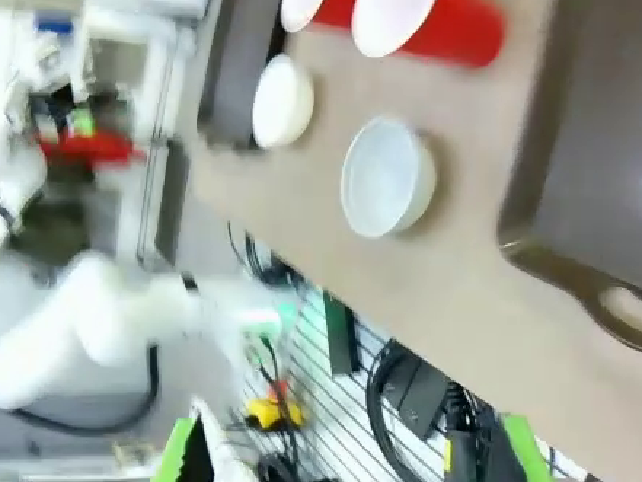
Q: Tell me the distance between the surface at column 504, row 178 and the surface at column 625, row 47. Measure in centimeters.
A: Just about 15.1 cm.
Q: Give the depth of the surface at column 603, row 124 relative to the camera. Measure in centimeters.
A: The depth is 34.2 cm.
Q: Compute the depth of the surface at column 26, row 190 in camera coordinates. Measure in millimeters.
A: Roughly 910 mm.
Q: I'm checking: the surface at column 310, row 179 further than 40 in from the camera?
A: No.
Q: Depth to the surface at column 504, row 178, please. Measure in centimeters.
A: It's 42.6 cm away.
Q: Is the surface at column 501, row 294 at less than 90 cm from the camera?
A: Yes.
